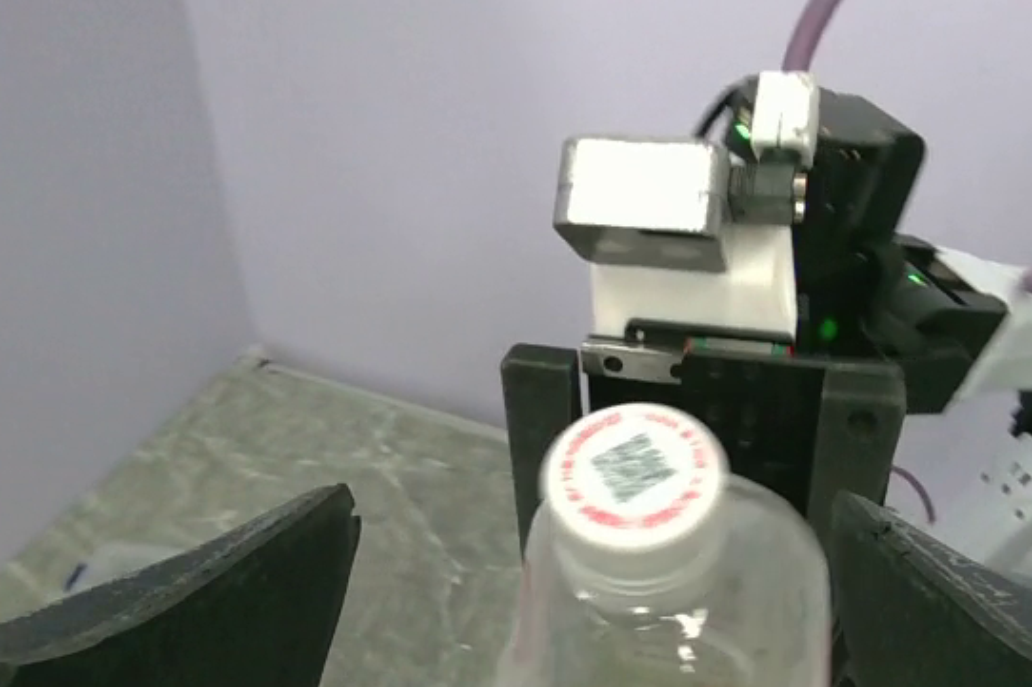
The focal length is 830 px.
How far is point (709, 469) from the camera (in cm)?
13.3
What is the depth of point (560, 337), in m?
0.902
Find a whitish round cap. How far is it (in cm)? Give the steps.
Location: (635, 472)
Opposite edges: (635, 404), (635, 596)
Apparent span = 596 - 404 = 192 px
Real span ≈ 3.2 cm
Distance from the camera = focal length * real span / apparent span = 830 * 3.2 / 192 = 13.8 cm
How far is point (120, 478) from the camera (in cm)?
84.0
